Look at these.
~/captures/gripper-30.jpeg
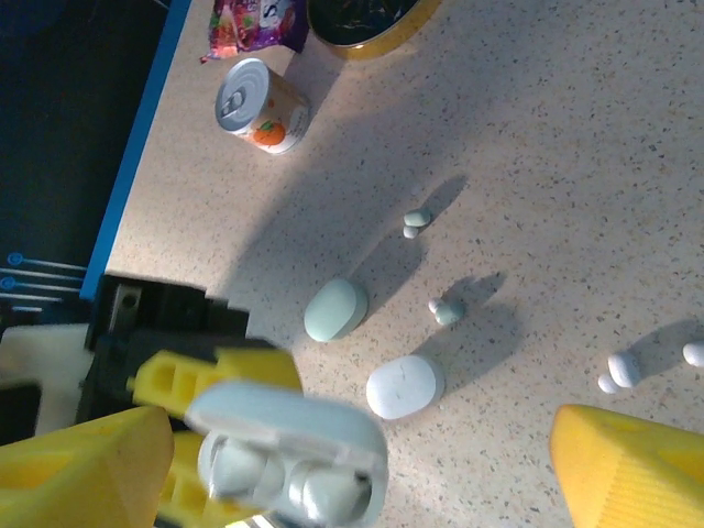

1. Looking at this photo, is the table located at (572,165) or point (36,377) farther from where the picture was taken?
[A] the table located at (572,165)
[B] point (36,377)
A
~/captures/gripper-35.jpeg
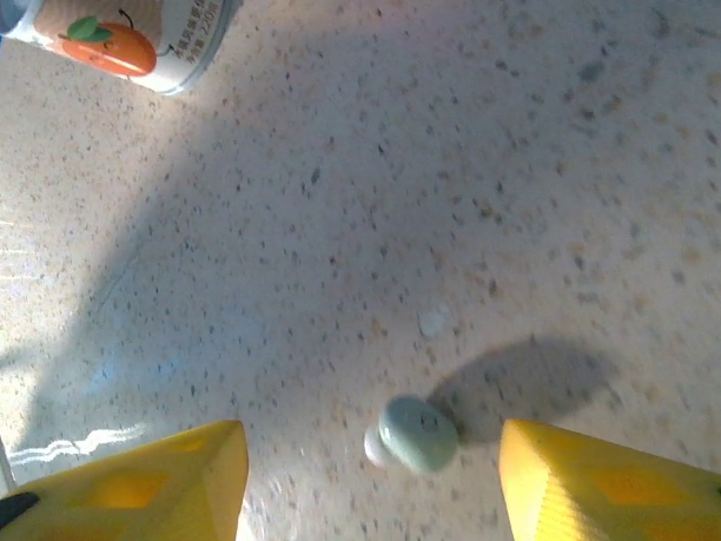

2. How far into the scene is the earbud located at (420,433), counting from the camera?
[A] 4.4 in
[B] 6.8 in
A
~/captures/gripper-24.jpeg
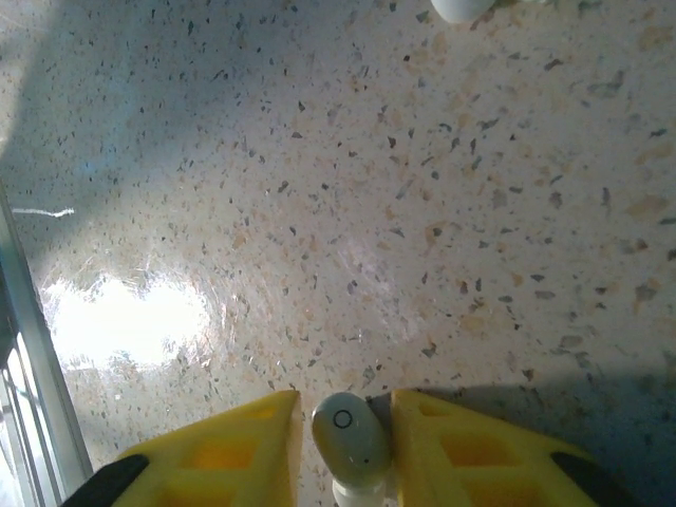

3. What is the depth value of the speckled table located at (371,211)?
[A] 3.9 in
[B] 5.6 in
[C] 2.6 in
A
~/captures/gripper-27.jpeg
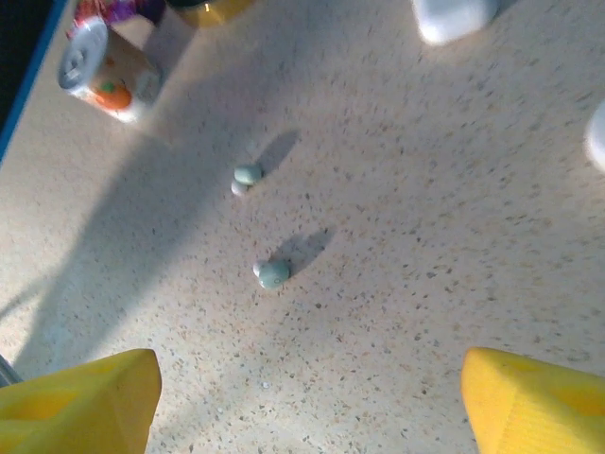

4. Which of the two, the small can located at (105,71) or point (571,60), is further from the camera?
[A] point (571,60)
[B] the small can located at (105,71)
B
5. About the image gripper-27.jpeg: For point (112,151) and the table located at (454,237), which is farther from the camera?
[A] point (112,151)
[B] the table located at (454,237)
A
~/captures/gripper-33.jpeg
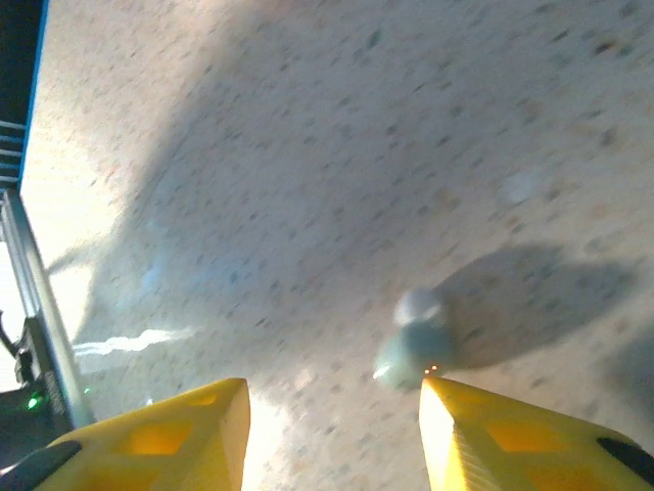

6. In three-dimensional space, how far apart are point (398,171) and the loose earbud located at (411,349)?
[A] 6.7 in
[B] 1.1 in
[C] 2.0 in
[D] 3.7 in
C
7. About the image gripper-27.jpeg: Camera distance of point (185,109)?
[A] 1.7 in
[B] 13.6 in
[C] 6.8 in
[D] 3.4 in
B
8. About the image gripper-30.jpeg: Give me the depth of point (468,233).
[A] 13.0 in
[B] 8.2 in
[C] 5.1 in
A
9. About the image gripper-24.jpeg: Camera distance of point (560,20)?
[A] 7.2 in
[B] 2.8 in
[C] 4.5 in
B
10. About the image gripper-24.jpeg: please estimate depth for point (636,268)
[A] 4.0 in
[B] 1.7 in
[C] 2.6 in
C
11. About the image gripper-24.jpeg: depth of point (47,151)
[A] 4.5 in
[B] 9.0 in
B
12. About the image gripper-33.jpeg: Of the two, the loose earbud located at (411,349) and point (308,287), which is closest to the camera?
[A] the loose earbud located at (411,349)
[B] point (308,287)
A
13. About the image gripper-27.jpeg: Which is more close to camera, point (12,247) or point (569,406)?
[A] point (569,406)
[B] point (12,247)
A
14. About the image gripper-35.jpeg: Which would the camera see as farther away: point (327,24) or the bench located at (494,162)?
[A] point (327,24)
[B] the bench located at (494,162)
A
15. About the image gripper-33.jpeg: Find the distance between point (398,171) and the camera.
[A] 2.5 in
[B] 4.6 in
B
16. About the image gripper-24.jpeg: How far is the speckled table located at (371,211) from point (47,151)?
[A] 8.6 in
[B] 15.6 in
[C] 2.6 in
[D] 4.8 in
A
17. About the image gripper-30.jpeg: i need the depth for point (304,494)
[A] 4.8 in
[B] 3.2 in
A
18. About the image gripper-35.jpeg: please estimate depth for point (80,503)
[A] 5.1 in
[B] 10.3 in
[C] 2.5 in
C
